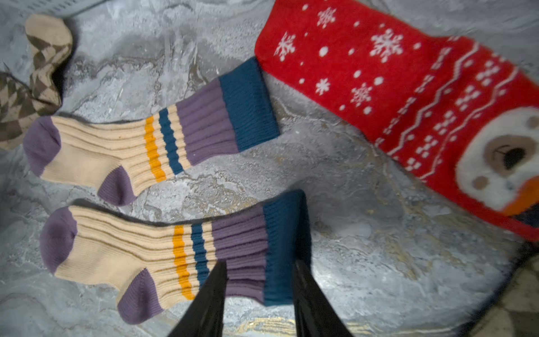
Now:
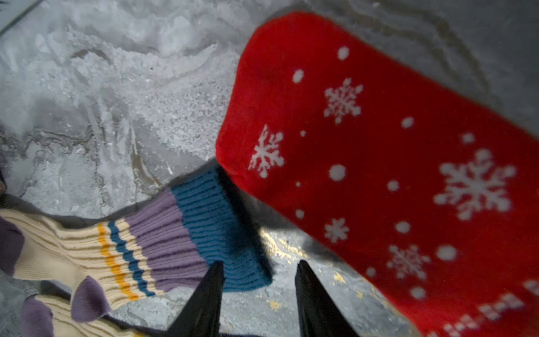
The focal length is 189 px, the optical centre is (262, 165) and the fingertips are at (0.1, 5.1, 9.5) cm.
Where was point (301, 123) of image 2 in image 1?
[305, 29]
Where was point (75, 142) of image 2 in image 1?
[146, 61]
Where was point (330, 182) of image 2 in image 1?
[319, 57]
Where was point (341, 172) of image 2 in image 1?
[325, 50]
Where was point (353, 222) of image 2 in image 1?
[332, 79]
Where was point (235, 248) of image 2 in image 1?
[258, 108]
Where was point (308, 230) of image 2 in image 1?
[306, 92]
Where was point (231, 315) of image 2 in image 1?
[244, 178]
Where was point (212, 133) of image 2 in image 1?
[251, 45]
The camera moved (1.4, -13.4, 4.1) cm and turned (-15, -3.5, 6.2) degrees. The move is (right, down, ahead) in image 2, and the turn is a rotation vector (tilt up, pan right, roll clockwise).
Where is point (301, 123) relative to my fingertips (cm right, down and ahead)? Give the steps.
Match in image 1: (305, 29)
Lens distortion: small, but non-square pixels can throw off triangulation
Estimated depth ~ 8.5 cm
Right of the camera = (x - centre x) * depth / focal length = (301 - 262) * 8.5 / 189 = 1.8 cm
Down from the camera = (y - centre y) * depth / focal length = (123 - 165) * 8.5 / 189 = -1.9 cm
From the fingertips = (right, down, depth) - fingertips = (1.8, -1.9, 8.5) - (0.1, 5.1, 9.5) = (1.7, -7.0, -1.0) cm
Between the fingers? no
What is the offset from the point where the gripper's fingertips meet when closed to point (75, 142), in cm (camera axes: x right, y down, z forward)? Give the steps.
Match in image 1: (146, 61)
Lens distortion: small, but non-square pixels can throw off triangulation
Estimated depth ~ 14.9 cm
Right of the camera = (x - centre x) * depth / focal length = (75 - 262) * 14.9 / 189 = -14.7 cm
Down from the camera = (y - centre y) * depth / focal length = (142 - 165) * 14.9 / 189 = -1.8 cm
From the fingertips = (right, down, depth) - fingertips = (-14.7, -1.8, 14.9) - (0.1, 5.1, 9.5) = (-14.8, -6.9, 5.4) cm
Between the fingers? no
